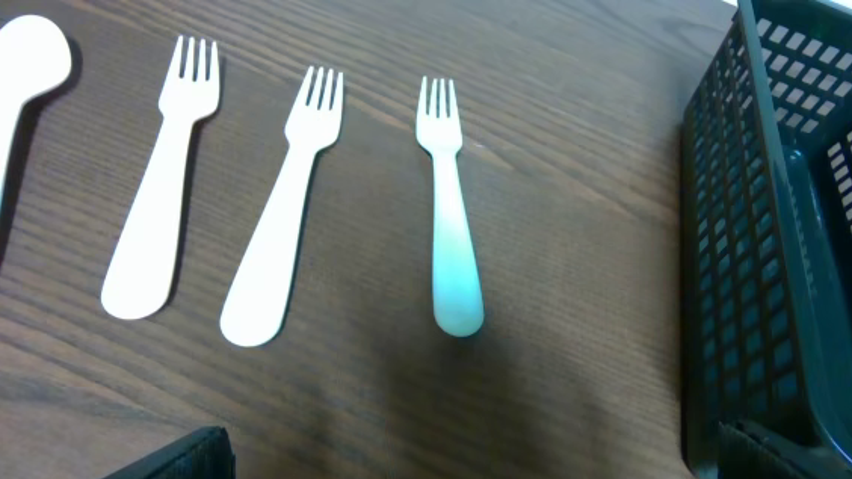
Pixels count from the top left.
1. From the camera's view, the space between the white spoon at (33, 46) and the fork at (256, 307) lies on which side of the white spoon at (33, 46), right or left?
right
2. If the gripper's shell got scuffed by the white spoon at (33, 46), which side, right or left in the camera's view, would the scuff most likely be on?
left
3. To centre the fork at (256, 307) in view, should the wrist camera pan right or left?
left
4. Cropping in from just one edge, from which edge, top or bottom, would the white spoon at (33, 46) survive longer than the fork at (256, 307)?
bottom
